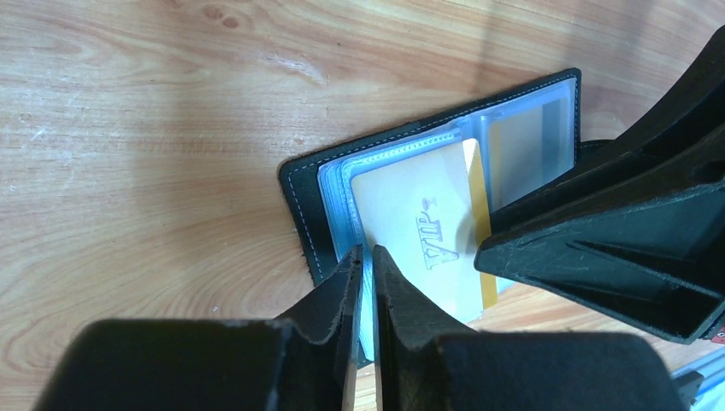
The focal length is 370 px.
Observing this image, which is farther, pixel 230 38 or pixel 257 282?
pixel 257 282

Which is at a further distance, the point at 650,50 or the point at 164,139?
the point at 650,50

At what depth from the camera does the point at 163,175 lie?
11.5 cm

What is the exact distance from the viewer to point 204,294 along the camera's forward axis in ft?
0.439

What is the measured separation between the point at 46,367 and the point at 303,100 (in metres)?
0.120

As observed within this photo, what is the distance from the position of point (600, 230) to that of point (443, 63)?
3.42 inches

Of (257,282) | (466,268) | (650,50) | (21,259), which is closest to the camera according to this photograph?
(21,259)

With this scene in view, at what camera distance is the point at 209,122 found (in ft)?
0.382

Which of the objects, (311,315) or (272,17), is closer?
(311,315)

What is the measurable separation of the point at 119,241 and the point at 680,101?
199 mm

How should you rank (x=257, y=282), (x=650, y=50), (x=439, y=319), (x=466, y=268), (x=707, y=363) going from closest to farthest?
1. (x=439, y=319)
2. (x=257, y=282)
3. (x=466, y=268)
4. (x=650, y=50)
5. (x=707, y=363)

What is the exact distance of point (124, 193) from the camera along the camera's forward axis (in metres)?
0.112

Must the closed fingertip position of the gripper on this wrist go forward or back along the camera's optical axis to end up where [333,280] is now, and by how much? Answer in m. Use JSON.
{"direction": "back", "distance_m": 0.047}

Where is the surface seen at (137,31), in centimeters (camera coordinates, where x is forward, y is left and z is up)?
(10.1, 6.4, 4.9)

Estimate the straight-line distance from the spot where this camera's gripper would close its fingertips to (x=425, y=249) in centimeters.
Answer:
2.7

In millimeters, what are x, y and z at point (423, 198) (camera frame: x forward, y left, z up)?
(150, -22, 4)

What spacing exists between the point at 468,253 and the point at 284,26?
11.6 cm

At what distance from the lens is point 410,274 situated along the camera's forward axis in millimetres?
161

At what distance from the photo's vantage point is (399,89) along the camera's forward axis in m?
0.143

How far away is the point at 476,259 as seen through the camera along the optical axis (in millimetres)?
154

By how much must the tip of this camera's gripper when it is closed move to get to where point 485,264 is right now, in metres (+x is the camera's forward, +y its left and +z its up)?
(0.003, -0.049, -0.005)

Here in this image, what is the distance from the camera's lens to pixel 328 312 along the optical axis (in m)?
0.081

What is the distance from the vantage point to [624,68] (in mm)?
202

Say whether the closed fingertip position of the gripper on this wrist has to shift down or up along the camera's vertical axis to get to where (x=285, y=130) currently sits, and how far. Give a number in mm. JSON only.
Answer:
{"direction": "up", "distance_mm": 45}

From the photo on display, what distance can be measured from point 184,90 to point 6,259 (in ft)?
0.226

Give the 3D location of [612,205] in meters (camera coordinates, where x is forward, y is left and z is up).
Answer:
(0.125, -0.083, 0.001)

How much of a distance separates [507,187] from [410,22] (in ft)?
0.283
